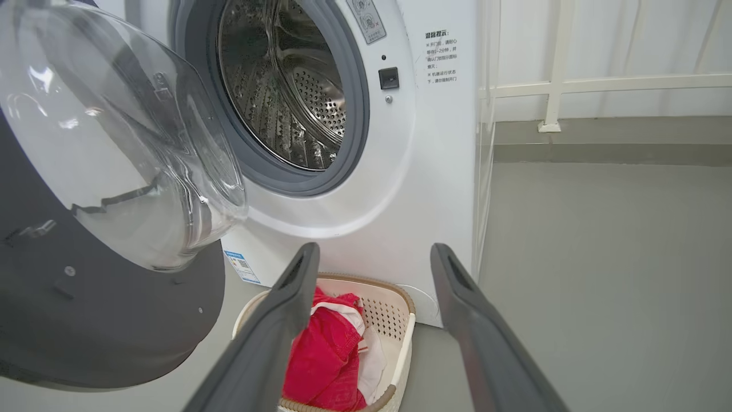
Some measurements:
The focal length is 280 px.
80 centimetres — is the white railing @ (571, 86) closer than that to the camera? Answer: No.
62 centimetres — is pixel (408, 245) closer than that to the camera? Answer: Yes.
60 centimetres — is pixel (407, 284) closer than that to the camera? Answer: Yes.
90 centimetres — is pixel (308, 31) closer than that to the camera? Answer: Yes.
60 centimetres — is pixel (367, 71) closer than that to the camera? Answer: Yes.
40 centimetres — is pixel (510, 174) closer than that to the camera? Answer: No.
